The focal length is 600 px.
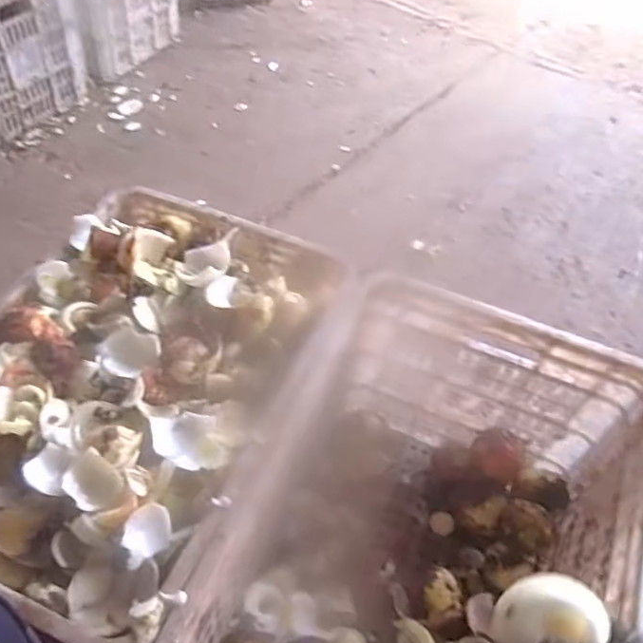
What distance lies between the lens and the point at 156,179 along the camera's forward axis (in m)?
1.334

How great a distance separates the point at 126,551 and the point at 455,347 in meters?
0.470

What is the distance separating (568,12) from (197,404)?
1.979m

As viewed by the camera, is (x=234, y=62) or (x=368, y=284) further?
(x=234, y=62)

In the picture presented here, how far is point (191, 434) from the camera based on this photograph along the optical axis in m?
0.565

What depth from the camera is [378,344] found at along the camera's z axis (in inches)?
30.48

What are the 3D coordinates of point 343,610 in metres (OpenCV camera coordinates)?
(0.026, 0.359, 0.705)

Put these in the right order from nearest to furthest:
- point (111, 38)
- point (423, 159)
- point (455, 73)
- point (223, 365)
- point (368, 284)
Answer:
point (223, 365) < point (368, 284) < point (423, 159) < point (111, 38) < point (455, 73)

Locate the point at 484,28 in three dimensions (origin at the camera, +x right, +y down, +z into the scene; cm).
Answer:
(46.2, -83.7, 195.2)

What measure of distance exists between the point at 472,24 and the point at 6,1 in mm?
1311

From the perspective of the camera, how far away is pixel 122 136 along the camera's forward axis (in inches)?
56.80

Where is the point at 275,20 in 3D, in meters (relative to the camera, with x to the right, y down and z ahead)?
(-0.148, -0.860, 1.873)

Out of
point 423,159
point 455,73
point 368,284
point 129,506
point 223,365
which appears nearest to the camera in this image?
point 129,506

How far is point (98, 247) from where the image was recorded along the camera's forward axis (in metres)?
0.730

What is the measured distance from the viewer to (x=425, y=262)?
1.183 meters

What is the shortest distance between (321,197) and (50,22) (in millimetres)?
740

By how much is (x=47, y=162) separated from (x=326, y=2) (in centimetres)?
108.3

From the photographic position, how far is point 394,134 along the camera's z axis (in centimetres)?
151.0

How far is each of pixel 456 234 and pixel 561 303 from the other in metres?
0.245

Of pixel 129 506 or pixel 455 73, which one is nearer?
pixel 129 506

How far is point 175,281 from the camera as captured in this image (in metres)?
0.727

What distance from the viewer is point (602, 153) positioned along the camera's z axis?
4.819ft

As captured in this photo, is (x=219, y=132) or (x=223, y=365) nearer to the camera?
(x=223, y=365)
